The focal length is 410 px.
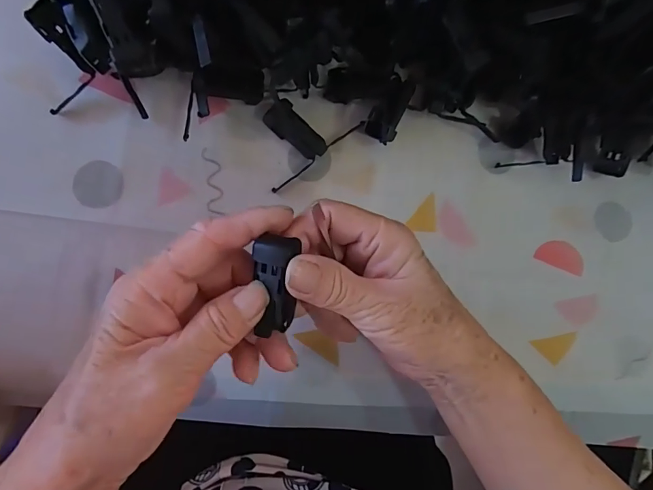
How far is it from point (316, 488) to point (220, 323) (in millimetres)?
219

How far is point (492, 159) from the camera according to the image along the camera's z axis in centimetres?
31.6

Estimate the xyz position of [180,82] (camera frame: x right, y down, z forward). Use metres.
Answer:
(-0.101, -0.112, 0.279)

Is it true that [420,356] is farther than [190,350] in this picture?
Yes

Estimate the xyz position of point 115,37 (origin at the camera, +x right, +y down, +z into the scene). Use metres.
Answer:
(-0.122, -0.120, 0.233)

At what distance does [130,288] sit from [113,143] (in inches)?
5.79

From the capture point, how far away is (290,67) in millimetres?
246

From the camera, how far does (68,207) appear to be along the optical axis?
0.855 ft

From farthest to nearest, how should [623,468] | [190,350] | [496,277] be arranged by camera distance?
[623,468]
[496,277]
[190,350]

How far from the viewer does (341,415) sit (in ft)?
0.966

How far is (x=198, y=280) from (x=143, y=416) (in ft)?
0.210

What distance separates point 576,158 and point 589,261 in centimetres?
7.9

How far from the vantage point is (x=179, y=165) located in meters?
0.278

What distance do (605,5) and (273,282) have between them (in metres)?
0.262

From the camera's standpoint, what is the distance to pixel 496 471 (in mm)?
243

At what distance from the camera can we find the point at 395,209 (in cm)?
30.2

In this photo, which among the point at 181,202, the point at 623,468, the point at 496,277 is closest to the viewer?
the point at 181,202

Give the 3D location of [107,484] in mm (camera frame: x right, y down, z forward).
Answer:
(-99, 108, 180)

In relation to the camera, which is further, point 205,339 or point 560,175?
point 560,175

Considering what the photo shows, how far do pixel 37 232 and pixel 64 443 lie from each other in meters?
0.154

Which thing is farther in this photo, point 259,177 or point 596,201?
point 596,201

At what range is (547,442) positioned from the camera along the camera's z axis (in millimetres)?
223

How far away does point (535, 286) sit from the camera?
310 mm
